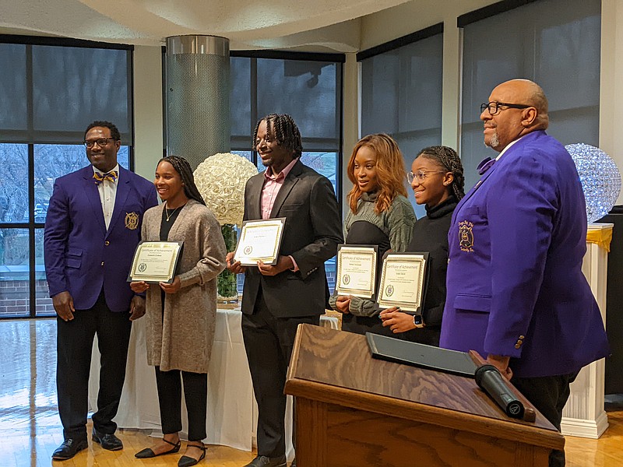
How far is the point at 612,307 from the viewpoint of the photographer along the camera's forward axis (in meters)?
4.51

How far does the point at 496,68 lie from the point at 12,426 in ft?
16.0

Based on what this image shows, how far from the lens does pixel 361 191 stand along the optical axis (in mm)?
2992

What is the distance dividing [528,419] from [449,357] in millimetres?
360

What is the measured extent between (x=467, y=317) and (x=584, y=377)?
7.55 feet

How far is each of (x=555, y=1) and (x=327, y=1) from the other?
5.96 ft

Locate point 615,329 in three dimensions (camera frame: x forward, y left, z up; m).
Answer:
(4.51, -1.86, -0.59)

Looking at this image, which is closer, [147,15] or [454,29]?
[147,15]

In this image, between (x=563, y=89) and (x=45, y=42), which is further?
(x=45, y=42)

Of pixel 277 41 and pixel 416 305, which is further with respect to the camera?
pixel 277 41

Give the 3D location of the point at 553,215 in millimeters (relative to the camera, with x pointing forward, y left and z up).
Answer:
(1899, -623, 47)

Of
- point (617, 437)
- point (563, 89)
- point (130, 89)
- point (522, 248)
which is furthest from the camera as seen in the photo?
point (130, 89)

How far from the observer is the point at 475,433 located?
1129 millimetres

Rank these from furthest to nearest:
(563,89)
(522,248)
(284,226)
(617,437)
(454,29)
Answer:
1. (454,29)
2. (563,89)
3. (617,437)
4. (284,226)
5. (522,248)

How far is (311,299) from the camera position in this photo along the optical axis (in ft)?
10.2

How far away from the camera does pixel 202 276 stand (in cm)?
343

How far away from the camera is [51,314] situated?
855 centimetres

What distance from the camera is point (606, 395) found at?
4766mm

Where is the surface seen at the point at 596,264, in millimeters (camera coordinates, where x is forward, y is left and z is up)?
(3994, -1545, -167)

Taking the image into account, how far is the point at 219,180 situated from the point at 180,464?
4.66ft

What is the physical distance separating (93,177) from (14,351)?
347cm

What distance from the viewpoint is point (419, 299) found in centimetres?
257

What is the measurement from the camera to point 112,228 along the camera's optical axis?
366 centimetres
